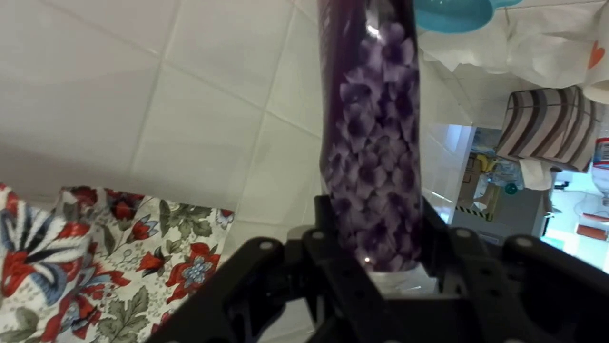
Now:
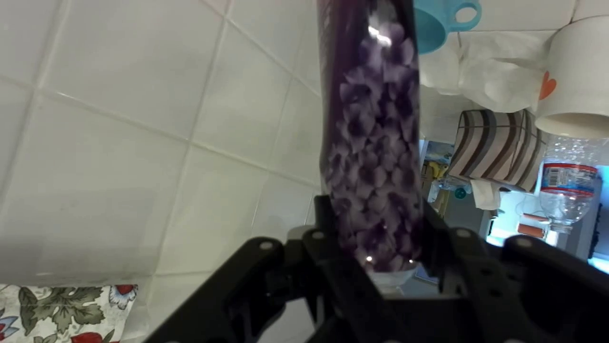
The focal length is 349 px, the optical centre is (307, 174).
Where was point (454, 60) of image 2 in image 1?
[501, 37]
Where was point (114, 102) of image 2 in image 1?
[212, 72]
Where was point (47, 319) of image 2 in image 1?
[175, 227]
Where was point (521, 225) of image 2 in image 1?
[581, 226]
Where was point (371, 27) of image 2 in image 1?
moved
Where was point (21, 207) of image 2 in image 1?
[150, 149]
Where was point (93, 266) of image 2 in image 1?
[193, 204]
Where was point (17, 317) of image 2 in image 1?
[157, 222]
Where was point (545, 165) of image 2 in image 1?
[598, 140]
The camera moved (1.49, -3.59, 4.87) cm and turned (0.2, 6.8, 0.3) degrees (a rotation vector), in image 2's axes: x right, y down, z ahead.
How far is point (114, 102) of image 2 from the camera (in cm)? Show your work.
Match in image 1: (212, 72)
Lens distortion: small
With the camera's turn undone = (212, 72) rotated by (-0.2, -6.8, -0.3) degrees = (165, 70)
Shift in x = 165 - 114 = 51 px
Pixels from centre = 165 - 307 = -142 px
Depth = (focal length * move right - pixels from centre * move ahead) / shift = (349 * 1.49 - (-142) * 4.87) / 51 = (520.01 - (-691.54)) / 51 = 1211.55 / 51 = 23.8 cm
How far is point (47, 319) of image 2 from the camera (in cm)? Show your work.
Match in image 1: (175, 227)
Lens distortion: small
With the camera's turn undone = (175, 227) rotated by (-0.2, -6.8, -0.3) degrees = (125, 232)
Shift in y = 232 - 319 = -87 px
Pixels from centre = 232 - 174 = 58 px
Depth = (focal length * move down - pixels from centre * move ahead) / shift = (349 * (-3.59) - 58 * 4.87) / (-87) = (-1252.91 - 282.46) / (-87) = -1535.37 / (-87) = 17.6 cm
